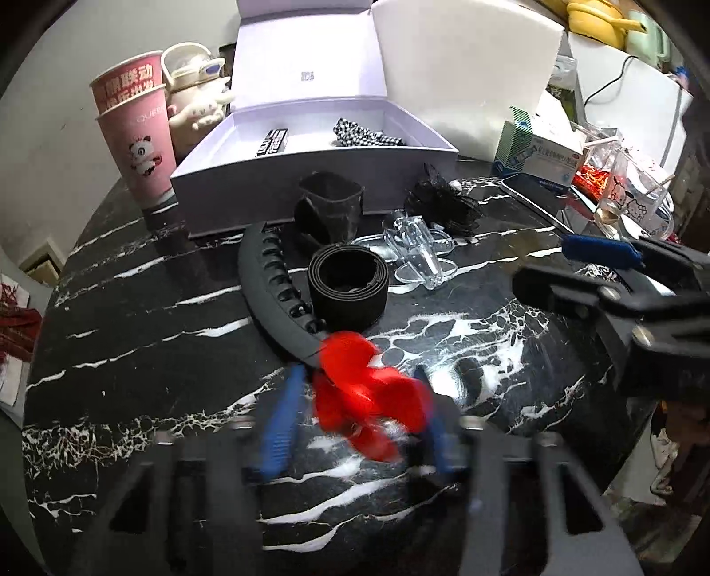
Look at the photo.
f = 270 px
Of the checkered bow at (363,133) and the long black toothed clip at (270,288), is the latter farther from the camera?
No

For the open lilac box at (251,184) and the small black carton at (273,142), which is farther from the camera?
The small black carton

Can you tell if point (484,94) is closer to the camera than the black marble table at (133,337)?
No

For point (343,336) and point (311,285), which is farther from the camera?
Point (311,285)

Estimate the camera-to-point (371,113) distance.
32.5 cm

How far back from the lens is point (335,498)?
9.3 cm

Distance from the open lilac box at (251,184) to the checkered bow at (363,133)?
18.8 cm

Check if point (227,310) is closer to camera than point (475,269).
Yes

